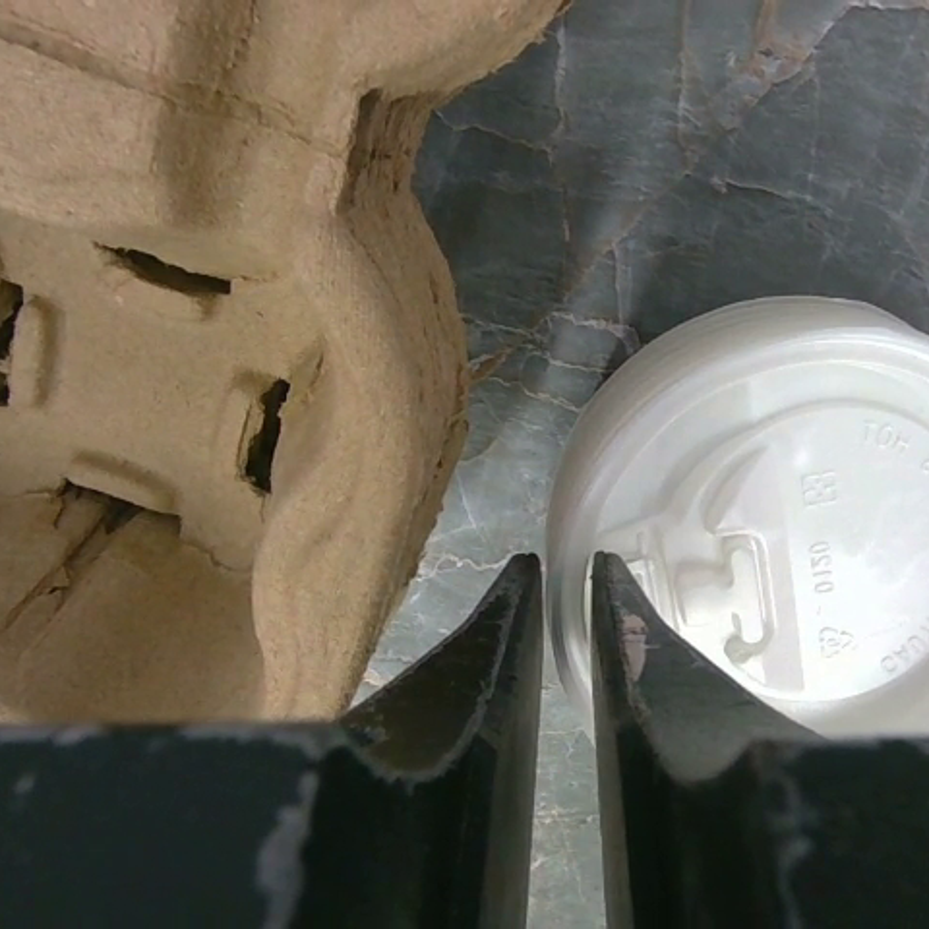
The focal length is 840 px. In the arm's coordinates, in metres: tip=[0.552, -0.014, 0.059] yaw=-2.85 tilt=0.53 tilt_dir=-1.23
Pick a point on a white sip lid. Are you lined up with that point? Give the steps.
White sip lid: pixel (819, 475)
Where the gripper would land: (570, 486)
Offset right in the image ≈ 0.045 m
Offset up in the image ≈ 0.017 m
Image right, in the arm's axes = (cos(yaw), sin(yaw)) = (cos(-2.85), sin(-2.85)) = (-0.958, -0.287)
Image up, in the arm's axes = (-sin(yaw), cos(yaw)) = (0.287, -0.958)
Move = offset right × image right + offset up × image up = 0.045 × (-0.958, -0.287) + 0.017 × (0.287, -0.958) = (-0.038, -0.029) m
New position = tip + move = (0.552, -0.014) + (-0.038, -0.029) = (0.514, -0.043) m
Length of the move = √((-0.038)² + (-0.029)²) = 0.048 m
Lined up (within 0.02 m)? 0.048 ≥ 0.02, so no
